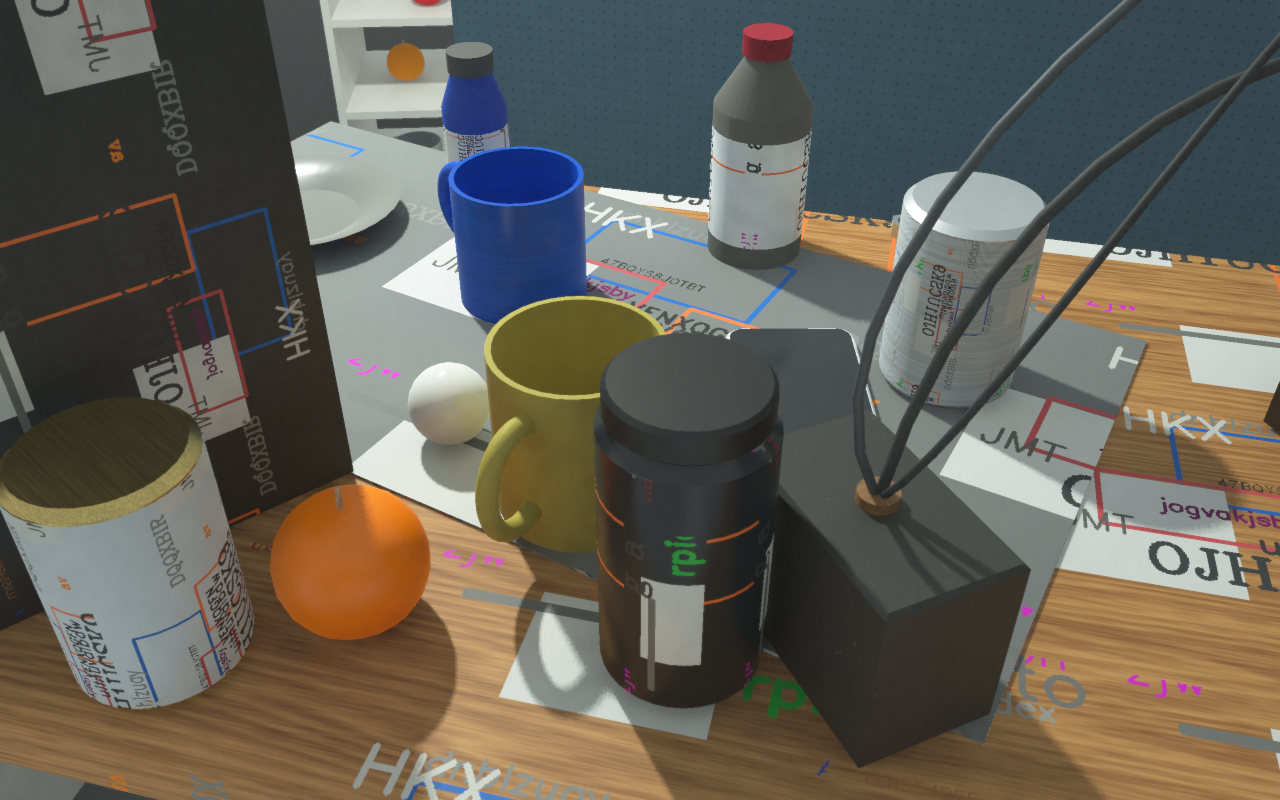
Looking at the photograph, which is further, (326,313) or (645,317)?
(326,313)

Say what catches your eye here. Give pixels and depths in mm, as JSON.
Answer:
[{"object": "bottle", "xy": [760, 155], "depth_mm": 705}, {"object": "ball", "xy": [449, 403], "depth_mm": 579}]

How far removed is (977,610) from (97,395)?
1.187ft

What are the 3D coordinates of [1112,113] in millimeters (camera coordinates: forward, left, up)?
(1019, -417, 253)

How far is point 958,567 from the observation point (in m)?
0.41

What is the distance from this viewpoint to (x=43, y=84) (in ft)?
1.35

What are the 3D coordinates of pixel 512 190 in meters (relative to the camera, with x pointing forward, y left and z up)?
(0.727, 0.080, 0.132)

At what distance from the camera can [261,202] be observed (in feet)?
1.59

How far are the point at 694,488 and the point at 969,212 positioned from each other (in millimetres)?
270

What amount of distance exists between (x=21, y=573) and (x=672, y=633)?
11.21 inches

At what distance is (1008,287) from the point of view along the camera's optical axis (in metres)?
0.58

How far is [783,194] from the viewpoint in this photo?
0.72m

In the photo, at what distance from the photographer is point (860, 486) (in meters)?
0.44

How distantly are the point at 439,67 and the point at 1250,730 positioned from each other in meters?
2.02

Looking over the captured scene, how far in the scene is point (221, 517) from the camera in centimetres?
46.1

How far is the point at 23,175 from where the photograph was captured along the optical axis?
1.380ft

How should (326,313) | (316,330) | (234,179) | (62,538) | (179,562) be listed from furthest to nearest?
(326,313), (316,330), (234,179), (179,562), (62,538)

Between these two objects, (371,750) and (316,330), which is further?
(316,330)
